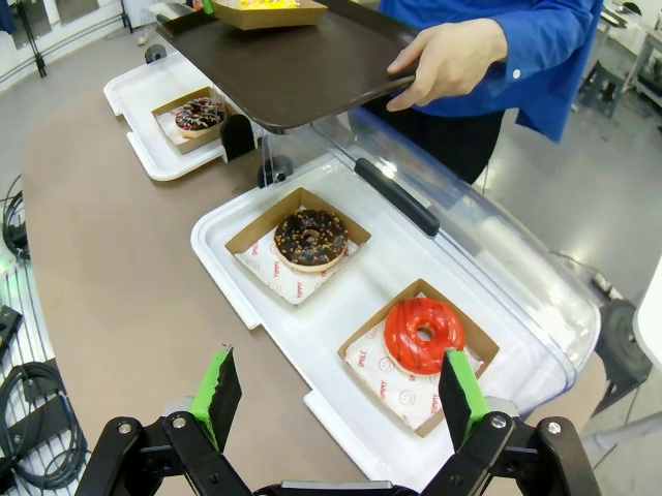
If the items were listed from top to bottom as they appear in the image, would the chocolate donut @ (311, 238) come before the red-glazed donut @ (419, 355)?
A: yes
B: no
A
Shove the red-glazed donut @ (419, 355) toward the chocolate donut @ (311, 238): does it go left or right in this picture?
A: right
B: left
B
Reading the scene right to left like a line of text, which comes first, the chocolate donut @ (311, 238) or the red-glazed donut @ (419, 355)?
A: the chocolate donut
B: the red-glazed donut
B
